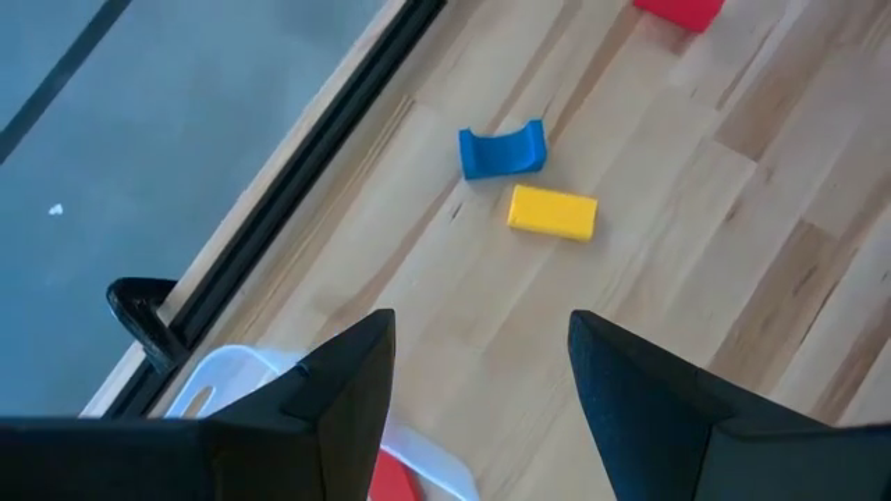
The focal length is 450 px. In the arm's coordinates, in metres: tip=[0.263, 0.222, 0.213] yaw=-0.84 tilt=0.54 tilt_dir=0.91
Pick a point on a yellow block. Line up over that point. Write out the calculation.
Yellow block: pixel (552, 213)
Going straight down, the gripper lands at: (496, 336)
Error right in the image ≈ 0.042 m
Error up in the image ≈ 0.087 m
Image right, in the arm's axes = (cos(yaw), sin(yaw)) = (cos(-0.84), sin(-0.84)) = (0.667, -0.745)
Image up, in the arm's axes = (-sin(yaw), cos(yaw)) = (0.745, 0.667)
Move = error right × image right + error up × image up = 0.042 × (0.667, -0.745) + 0.087 × (0.745, 0.667) = (0.093, 0.027) m
New position = tip + move = (0.263, 0.222) + (0.093, 0.027) = (0.356, 0.249) m
Length of the move = √(0.093² + 0.027²) = 0.097 m
Lined up before the move (within 0.02 m)? 0.097 ≥ 0.02, so no
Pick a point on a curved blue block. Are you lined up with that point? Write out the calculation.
Curved blue block: pixel (511, 153)
Going straight down, the gripper lands at: (496, 336)
Error right in the image ≈ 0.014 m
Error up in the image ≈ 0.135 m
Image right, in the arm's axes = (cos(yaw), sin(yaw)) = (cos(-0.84), sin(-0.84)) = (0.667, -0.745)
Image up, in the arm's axes = (-sin(yaw), cos(yaw)) = (0.745, 0.667)
Move = error right × image right + error up × image up = 0.014 × (0.667, -0.745) + 0.135 × (0.745, 0.667) = (0.110, 0.080) m
New position = tip + move = (0.263, 0.222) + (0.110, 0.080) = (0.373, 0.302) m
Length of the move = √(0.110² + 0.080²) = 0.136 m
Lined up (within 0.02 m)? 0.136 ≥ 0.02, so no
